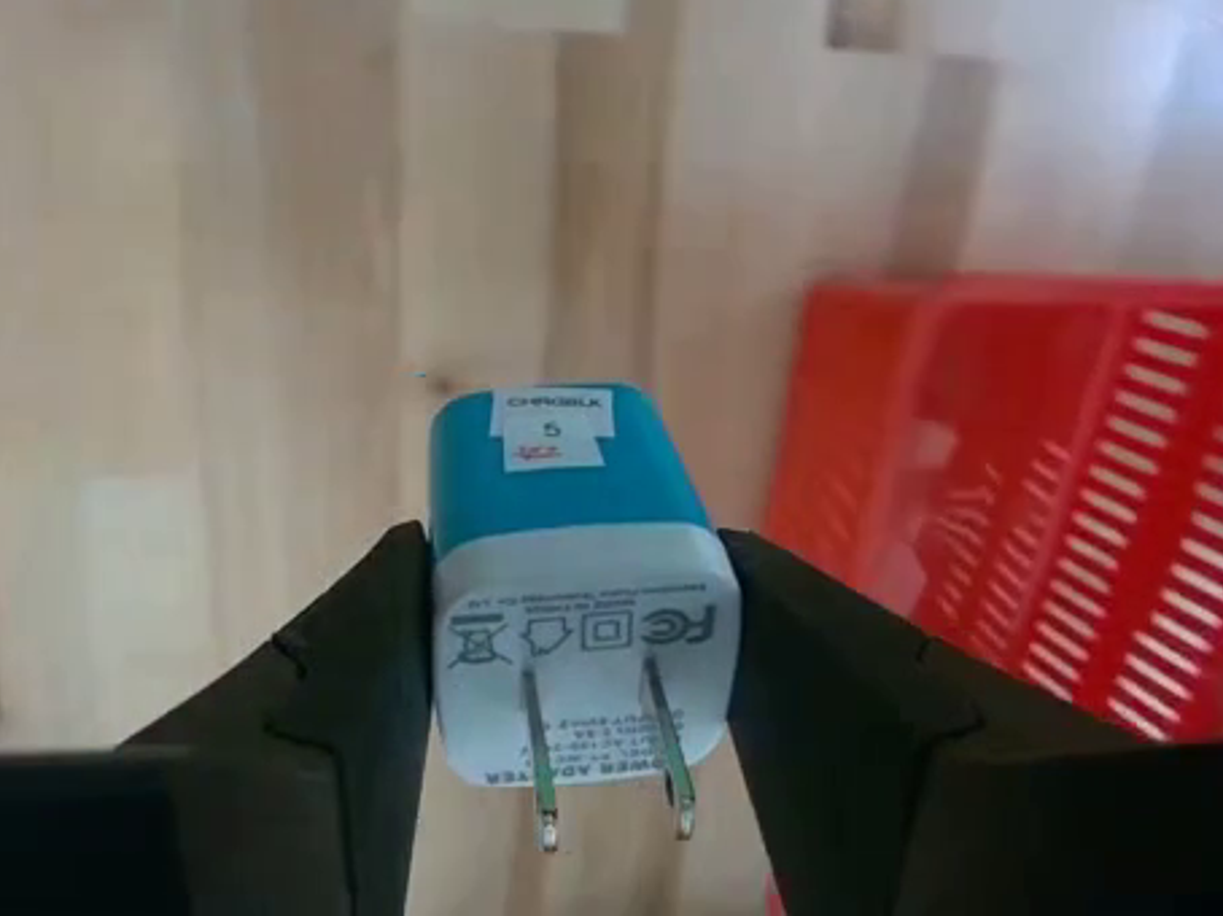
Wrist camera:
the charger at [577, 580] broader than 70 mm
No
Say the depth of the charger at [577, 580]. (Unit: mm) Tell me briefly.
89 mm from the camera.
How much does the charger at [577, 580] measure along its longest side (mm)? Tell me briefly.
It measures roughly 49 mm.
